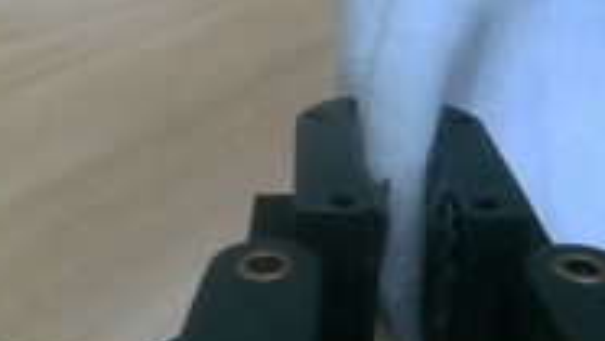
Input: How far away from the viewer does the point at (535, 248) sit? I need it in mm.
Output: Maybe 79 mm.
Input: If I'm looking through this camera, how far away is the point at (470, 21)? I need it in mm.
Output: The point at (470, 21) sits about 117 mm away.
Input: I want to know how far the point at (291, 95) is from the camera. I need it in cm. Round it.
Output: Approximately 19 cm.
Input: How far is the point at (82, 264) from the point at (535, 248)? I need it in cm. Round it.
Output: Looks like 12 cm.
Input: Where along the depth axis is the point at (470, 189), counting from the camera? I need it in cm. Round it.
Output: 8 cm, roughly.
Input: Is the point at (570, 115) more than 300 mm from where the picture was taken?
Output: No.
